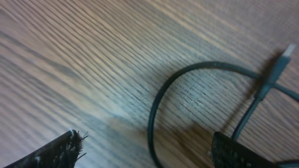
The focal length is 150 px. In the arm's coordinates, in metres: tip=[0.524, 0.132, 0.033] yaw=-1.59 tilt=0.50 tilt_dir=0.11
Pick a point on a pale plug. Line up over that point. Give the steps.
Pale plug: at (286, 50)
Going straight down, the gripper lands at: (151, 124)
Offset right in the image ≈ 0.119 m
Offset up in the image ≈ 0.068 m
Image right, in the arm's axes = (cos(yaw), sin(yaw)) = (cos(-1.59), sin(-1.59)) = (-0.019, -1.000)
Image up, in the arm's axes = (-sin(yaw), cos(yaw)) = (1.000, -0.019)
Move = offset right × image right + offset up × image up = 0.119 × (-0.019, -1.000) + 0.068 × (1.000, -0.019) = (0.066, -0.120) m
Target = tip + move = (0.524, 0.132) + (0.066, -0.120) = (0.590, 0.012) m
Length of the move = √(0.066² + (-0.120)²) = 0.137 m
Lined up already (within 0.02 m)? 0.137 ≥ 0.02, so no
